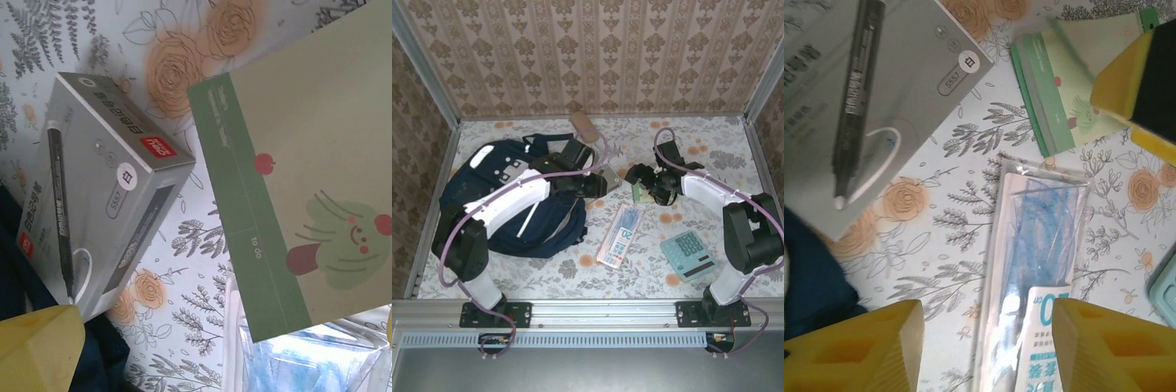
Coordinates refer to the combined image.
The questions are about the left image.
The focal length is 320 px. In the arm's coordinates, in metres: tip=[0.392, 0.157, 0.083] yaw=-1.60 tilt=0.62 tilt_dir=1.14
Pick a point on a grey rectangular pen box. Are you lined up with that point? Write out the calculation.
Grey rectangular pen box: pixel (107, 196)
Spot straight below the gripper: (314, 245)
Error right in the image ≈ -0.102 m
Error up in the image ≈ 0.019 m
Image right, in the arm's axes = (cos(yaw), sin(yaw)) = (cos(-1.60), sin(-1.60)) = (-0.029, -1.000)
Image up, in the arm's axes = (-sin(yaw), cos(yaw)) = (1.000, -0.029)
Move = error right × image right + error up × image up = -0.102 × (-0.029, -1.000) + 0.019 × (1.000, -0.029) = (0.022, 0.101) m
Goal = tip + move = (0.392, 0.157) + (0.022, 0.101) = (0.414, 0.258) m
Length of the move = √(0.022² + 0.101²) = 0.103 m
Lined up (within 0.02 m)? 0.103 ≥ 0.02, so no
